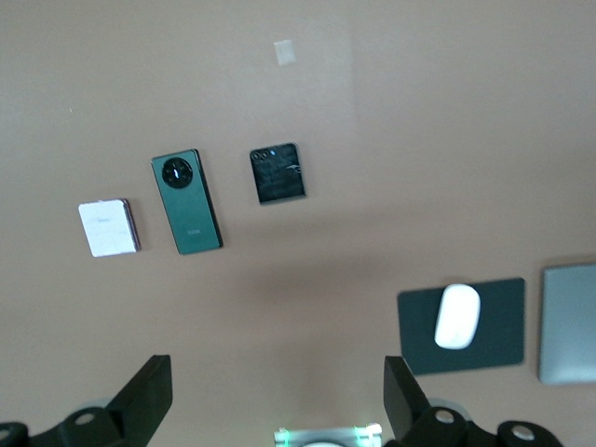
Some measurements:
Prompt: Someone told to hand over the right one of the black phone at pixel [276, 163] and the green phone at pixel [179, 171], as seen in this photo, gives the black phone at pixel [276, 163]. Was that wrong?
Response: No.

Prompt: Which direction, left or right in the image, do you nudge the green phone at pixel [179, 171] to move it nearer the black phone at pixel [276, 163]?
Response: Right.

